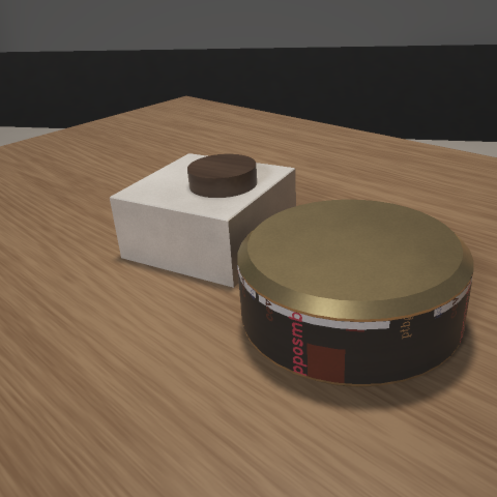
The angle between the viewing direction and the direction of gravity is 61°.
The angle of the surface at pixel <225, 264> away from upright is 0°.
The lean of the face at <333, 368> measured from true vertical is 0°.
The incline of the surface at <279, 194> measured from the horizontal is 90°.
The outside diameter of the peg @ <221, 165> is 3.3 centimeters.
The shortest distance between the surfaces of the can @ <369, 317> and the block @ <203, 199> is 1.2 centimeters.
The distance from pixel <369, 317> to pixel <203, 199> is 10.9 centimeters.
